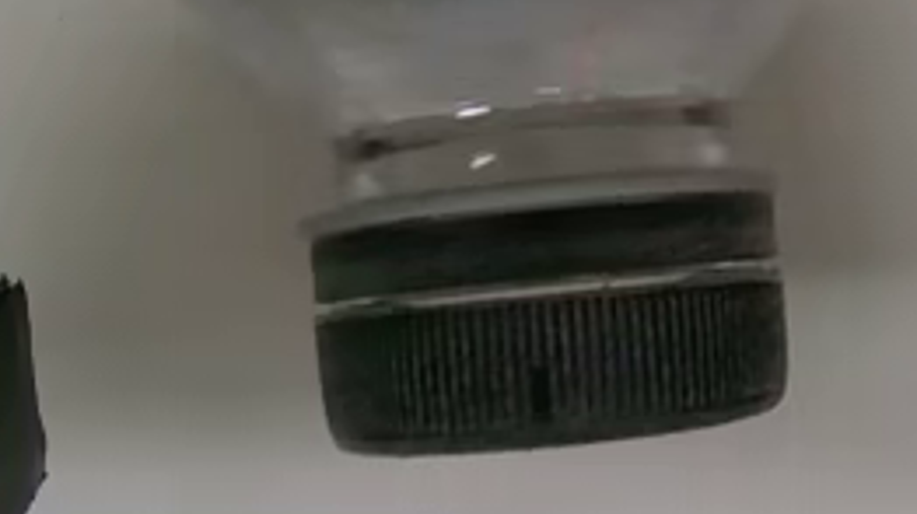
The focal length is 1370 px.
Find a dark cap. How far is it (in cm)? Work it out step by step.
Position in the image: (589, 319)
Endpoints: (318, 346), (782, 304)
Size in the image = √((782 − 318)² + (346 − 304)²) = 466 px
True size ≈ 3.9 cm
Distance = focal length × true size ÷ size in the image = 1370 × 3.9 ÷ 466 = 11.5 cm
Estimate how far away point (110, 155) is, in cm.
14.8
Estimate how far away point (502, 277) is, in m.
0.108
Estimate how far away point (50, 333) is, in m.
0.146
